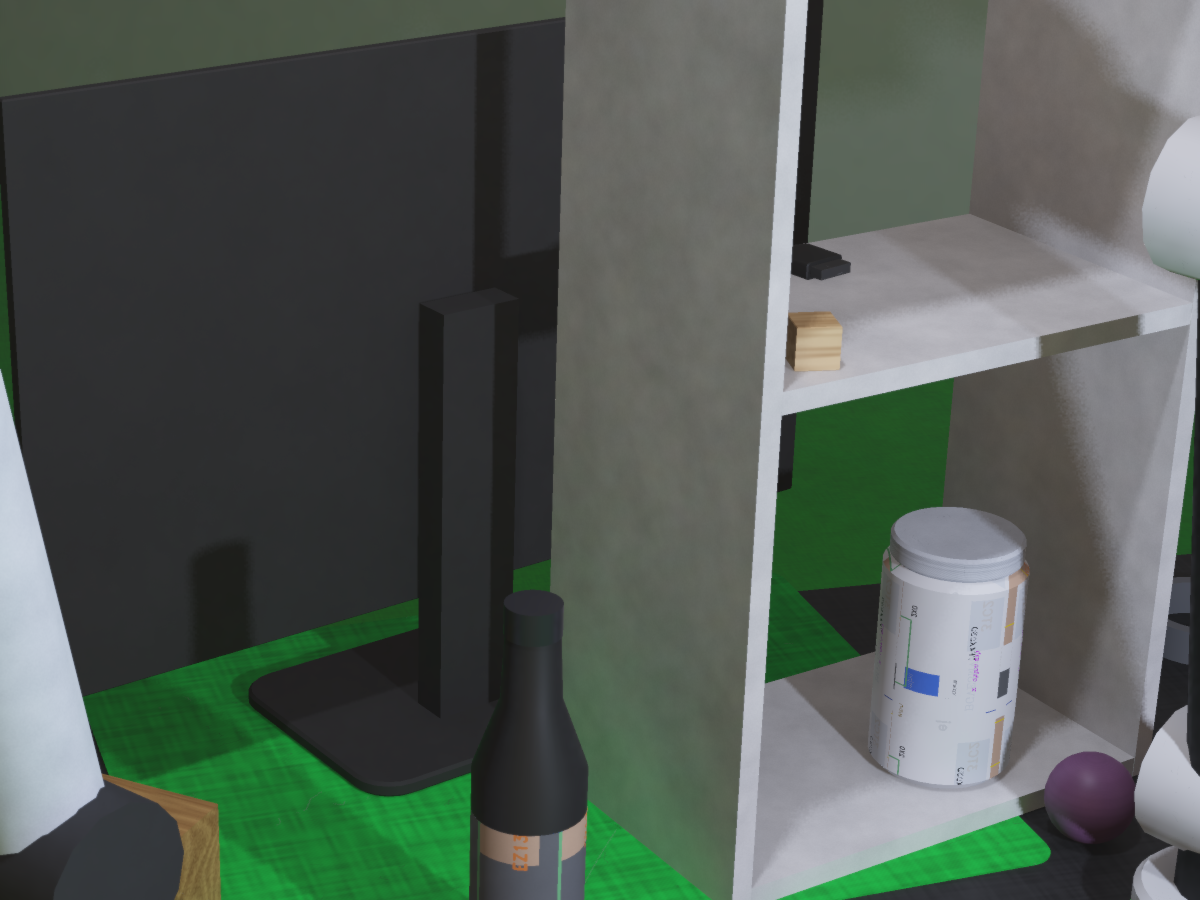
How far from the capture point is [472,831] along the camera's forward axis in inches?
51.39

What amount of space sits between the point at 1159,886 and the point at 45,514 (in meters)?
0.650

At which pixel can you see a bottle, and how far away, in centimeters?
(529, 769), 127.3 centimeters

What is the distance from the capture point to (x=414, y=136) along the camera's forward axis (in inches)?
58.41

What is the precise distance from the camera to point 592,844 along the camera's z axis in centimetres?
149.4

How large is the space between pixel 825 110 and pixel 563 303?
334.3 cm

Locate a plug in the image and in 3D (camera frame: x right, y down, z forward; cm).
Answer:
(817, 262), at (12.7, -10.9, 148.6)

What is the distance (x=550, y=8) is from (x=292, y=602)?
3.348 m

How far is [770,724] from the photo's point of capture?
63.36 inches

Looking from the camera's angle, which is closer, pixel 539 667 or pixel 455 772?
pixel 539 667

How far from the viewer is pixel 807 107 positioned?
167.2cm

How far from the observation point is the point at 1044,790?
5.073ft

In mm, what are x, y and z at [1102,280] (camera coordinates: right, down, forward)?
(297, -100, 1503)

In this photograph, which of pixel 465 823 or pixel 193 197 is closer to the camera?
pixel 193 197

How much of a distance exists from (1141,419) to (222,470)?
54.5 centimetres

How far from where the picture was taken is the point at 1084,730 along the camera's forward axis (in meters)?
1.615

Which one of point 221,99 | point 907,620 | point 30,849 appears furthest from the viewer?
point 907,620

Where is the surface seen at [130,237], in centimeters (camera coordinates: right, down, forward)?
(-25.6, -11.6, 138.8)

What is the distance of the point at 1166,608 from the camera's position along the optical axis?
5.089 feet
